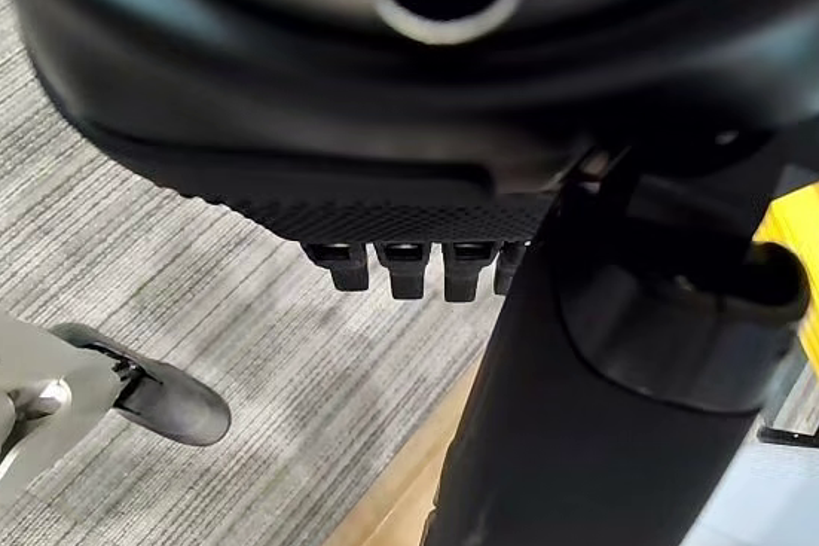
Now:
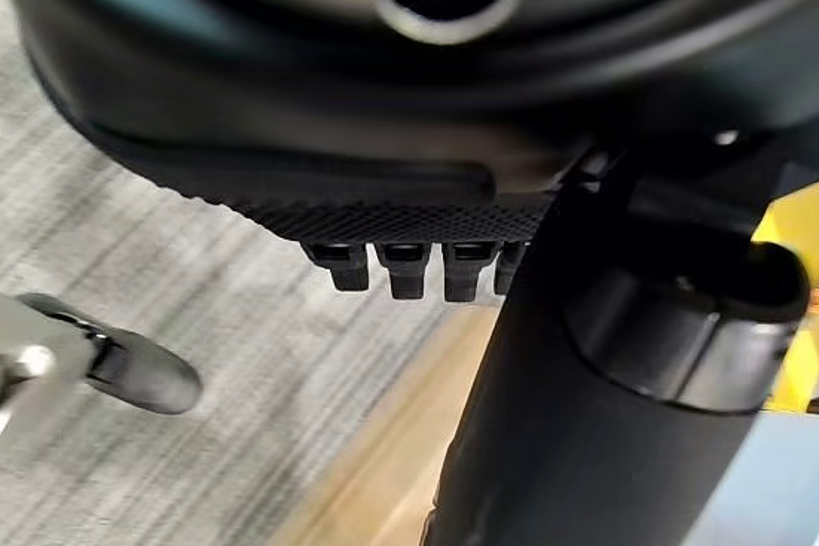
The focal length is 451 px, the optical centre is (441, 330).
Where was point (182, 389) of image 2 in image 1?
[210, 420]
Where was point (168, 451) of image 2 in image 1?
[195, 483]
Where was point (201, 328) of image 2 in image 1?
[233, 359]
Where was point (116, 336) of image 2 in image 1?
[148, 367]
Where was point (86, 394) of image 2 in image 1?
[118, 424]
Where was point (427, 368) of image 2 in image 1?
[461, 402]
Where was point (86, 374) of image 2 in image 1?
[115, 404]
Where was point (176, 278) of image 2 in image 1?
[210, 309]
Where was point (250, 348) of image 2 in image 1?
[280, 379]
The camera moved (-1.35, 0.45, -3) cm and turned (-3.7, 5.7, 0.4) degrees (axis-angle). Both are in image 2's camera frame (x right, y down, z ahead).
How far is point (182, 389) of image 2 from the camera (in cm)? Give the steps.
In image 1: (210, 420)
Lens distortion: small
Corrected for the turn = (210, 420) rotated by (3.7, -5.7, -0.4) degrees = (154, 396)
Parallax in x = 154 - 182 = -28 px
Pixels from centre = 154 - 441 = -287 px
Depth = (focal length * move right - pixels from centre * move ahead) / parallax = (451 * (-1.35) - (-287) * (-3)) / (-28) = (-608.85 - 861) / (-28) = -1469.85 / (-28) = 52.5 cm
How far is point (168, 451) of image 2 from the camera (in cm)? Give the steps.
In image 1: (195, 483)
Lens distortion: small
Corrected for the turn = (195, 483) rotated by (3.7, -5.7, -0.4) degrees = (140, 461)
Parallax in x = 140 - 168 = -28 px
Pixels from centre = 140 - 441 = -301 px
Depth = (focal length * move right - pixels from centre * move ahead) / parallax = (451 * (-1.35) - (-301) * (-3)) / (-28) = (-608.85 - 903) / (-28) = -1511.85 / (-28) = 54.0 cm
